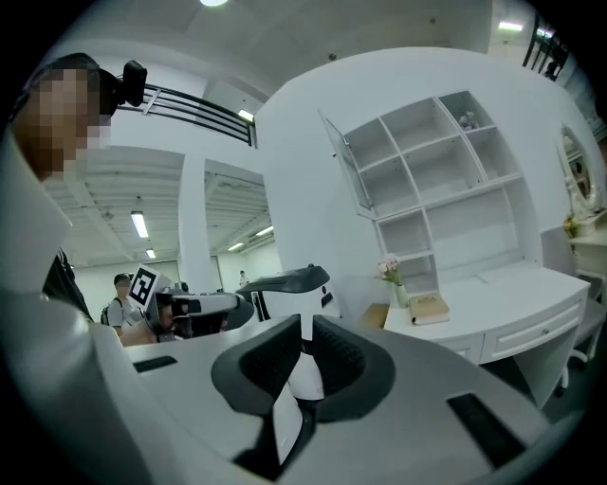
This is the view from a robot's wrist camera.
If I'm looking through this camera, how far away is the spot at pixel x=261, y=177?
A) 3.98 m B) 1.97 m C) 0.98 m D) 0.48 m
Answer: B
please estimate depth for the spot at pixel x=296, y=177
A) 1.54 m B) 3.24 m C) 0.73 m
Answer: A
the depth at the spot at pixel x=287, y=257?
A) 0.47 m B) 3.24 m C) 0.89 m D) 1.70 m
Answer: D
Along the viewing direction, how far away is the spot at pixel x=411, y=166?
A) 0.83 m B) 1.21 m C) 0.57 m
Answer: A
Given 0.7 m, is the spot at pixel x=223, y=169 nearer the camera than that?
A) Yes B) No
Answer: B
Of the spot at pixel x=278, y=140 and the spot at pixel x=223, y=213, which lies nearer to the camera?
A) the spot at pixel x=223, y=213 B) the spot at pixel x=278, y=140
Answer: B
